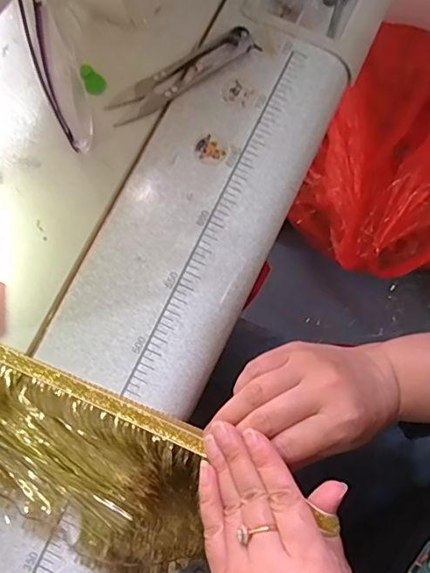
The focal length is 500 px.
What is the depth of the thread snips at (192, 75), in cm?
37.1
